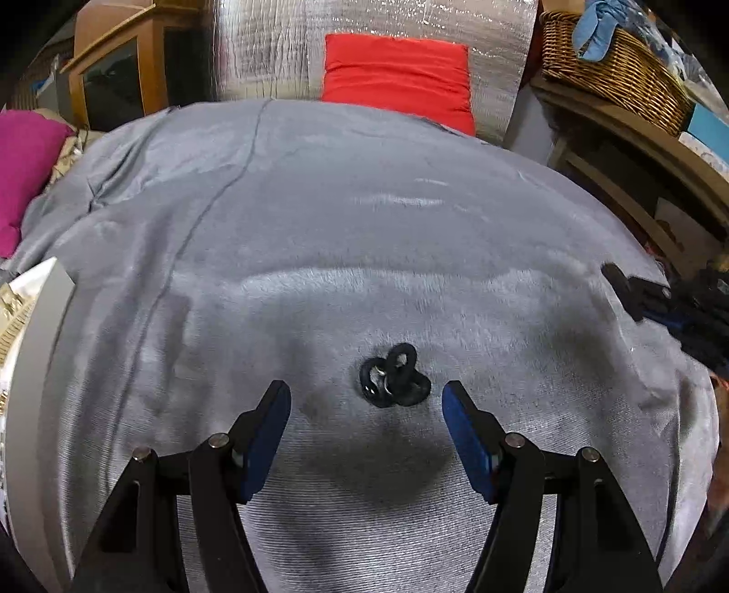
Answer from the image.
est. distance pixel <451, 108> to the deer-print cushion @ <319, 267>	not in frame
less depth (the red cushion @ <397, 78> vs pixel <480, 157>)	pixel <480, 157>
